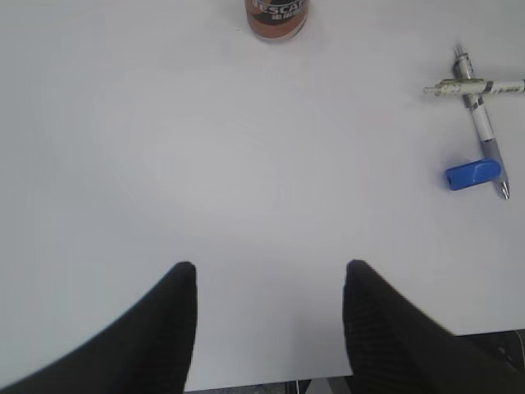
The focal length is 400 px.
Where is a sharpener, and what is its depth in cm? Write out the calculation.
Pixel: (472, 174)
Opposite edges: (470, 163), (476, 185)
Span in pixels = sqrt((476 - 470)^2 + (185 - 163)^2) = 23 px
Physical span ≈ 1.9 cm
Depth = focal length * physical span / span in pixels = 400 * 1.9 / 23 = 33.0 cm
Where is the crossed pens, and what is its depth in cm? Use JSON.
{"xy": [476, 85], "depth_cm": 36.2}
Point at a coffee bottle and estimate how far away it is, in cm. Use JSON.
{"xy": [278, 14], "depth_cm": 33.7}
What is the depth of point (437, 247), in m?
0.366
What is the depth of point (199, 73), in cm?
38.7
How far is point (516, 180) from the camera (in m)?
0.372
